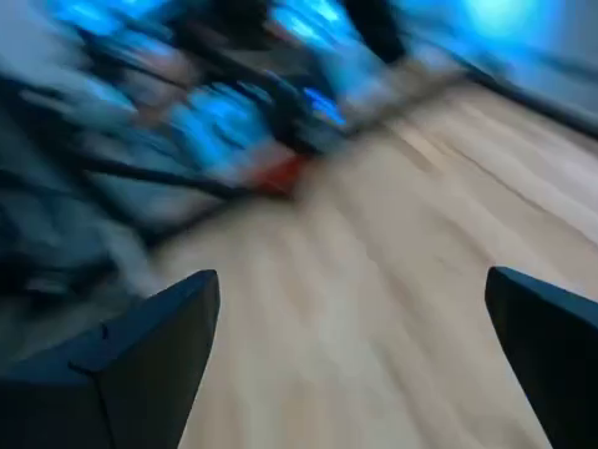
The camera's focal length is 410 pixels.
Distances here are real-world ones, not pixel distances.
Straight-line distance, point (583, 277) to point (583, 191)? Around 126 mm.
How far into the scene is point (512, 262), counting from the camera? Around 448 mm.
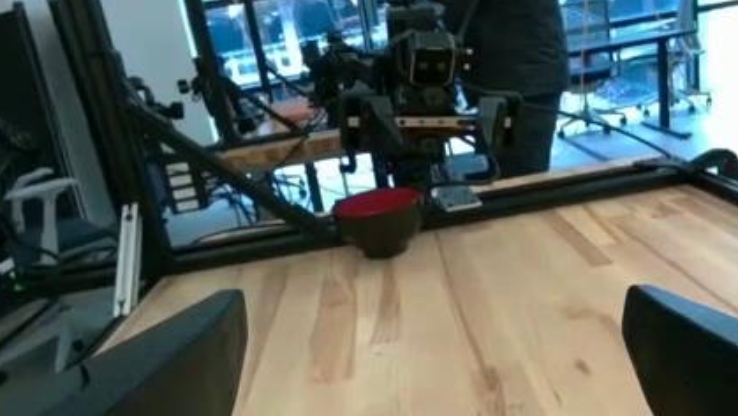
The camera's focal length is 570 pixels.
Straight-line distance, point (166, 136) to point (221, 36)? Around 3857 mm.
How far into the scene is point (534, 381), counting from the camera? Around 405 mm.
